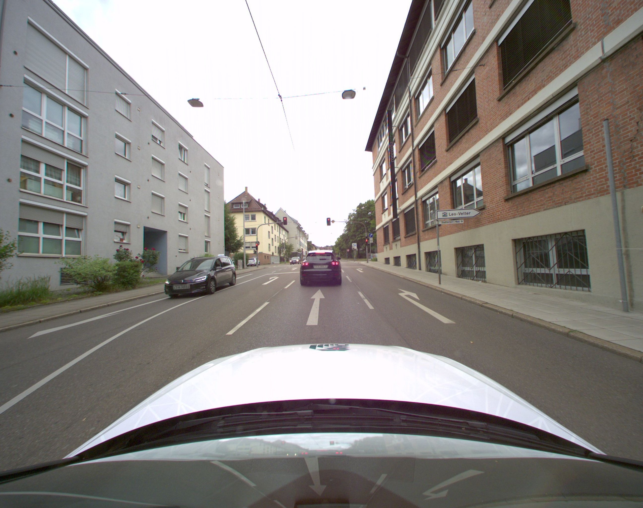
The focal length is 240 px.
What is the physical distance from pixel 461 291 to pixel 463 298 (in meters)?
0.82

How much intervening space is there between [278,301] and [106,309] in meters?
6.13

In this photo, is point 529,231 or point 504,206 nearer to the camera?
point 529,231

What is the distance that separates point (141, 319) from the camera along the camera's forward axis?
6.39 m

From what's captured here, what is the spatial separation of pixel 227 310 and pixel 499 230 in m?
9.85

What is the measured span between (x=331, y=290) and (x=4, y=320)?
974cm

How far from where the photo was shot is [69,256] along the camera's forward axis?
12.2 metres

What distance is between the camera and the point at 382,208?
28.4m

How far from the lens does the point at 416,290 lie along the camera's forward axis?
956 centimetres

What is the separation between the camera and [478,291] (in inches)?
322

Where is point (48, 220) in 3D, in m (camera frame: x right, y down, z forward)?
(-13.09, -1.49, 11.32)

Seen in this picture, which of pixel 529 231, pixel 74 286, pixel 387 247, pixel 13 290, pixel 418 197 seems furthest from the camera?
pixel 387 247

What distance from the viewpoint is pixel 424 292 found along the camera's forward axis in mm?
9077

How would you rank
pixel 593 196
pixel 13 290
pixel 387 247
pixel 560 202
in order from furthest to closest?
pixel 387 247, pixel 13 290, pixel 560 202, pixel 593 196

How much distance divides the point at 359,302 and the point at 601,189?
6.46 meters

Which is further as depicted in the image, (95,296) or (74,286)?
(74,286)

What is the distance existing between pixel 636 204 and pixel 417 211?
39.8 ft

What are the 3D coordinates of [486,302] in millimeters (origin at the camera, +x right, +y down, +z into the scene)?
(4517, 1377, 6758)

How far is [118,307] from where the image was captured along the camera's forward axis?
868cm

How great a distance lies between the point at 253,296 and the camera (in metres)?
8.99

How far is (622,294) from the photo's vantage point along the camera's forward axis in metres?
5.23

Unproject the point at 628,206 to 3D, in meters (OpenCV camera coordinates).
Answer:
(6.50, -0.97, 5.18)
